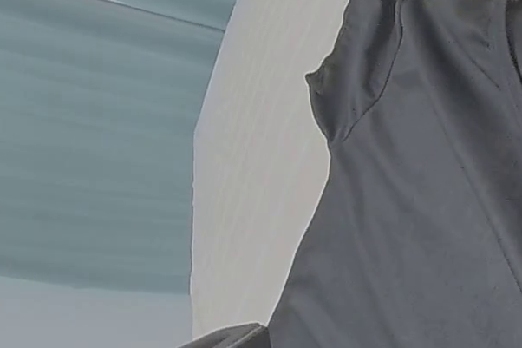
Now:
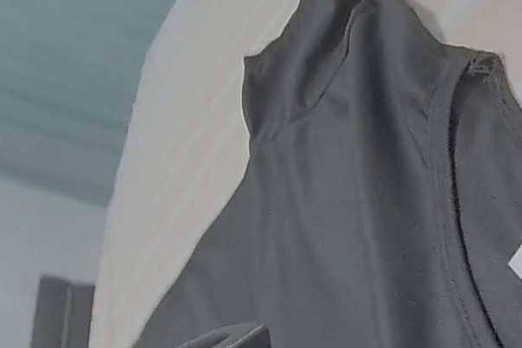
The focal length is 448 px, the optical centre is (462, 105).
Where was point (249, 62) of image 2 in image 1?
[310, 79]
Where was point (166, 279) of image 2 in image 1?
[268, 310]
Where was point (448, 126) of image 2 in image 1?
[508, 43]
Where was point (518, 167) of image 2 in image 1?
out of view
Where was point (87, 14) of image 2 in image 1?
[129, 111]
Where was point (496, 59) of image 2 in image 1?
out of view
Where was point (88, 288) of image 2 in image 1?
out of view
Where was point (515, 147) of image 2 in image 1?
out of view
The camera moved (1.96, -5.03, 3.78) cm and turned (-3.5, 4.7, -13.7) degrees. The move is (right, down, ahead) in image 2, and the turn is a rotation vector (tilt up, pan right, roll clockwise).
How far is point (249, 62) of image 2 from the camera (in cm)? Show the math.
Same point in image 1: (310, 79)
Lens distortion: too large to triangulate
Depth ~ 36.3 cm
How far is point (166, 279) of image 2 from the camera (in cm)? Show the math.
Same point in image 1: (268, 310)
Lens distortion: too large to triangulate
Depth ~ 44.0 cm
